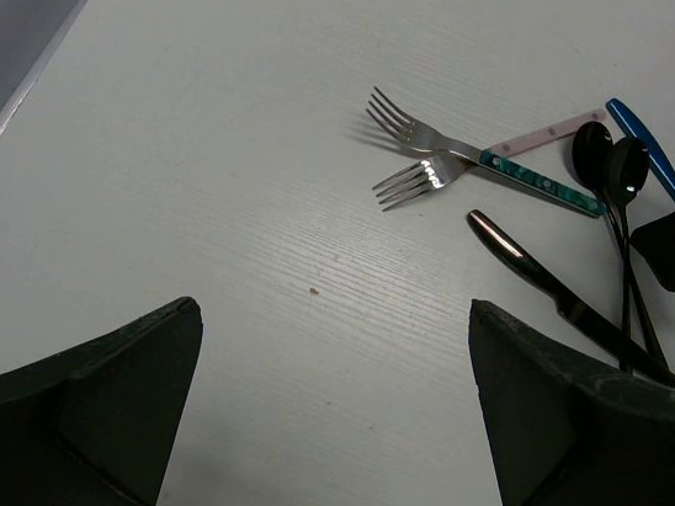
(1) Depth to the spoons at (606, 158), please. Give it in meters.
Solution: ~0.383 m
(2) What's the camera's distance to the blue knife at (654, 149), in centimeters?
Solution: ~40.3 cm
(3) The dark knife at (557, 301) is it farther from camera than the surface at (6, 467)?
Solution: yes
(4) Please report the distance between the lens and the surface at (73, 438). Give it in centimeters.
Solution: ~8.4 cm
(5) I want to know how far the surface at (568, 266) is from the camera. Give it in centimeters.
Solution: ~37.8 cm
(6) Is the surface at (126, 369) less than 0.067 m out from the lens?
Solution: no
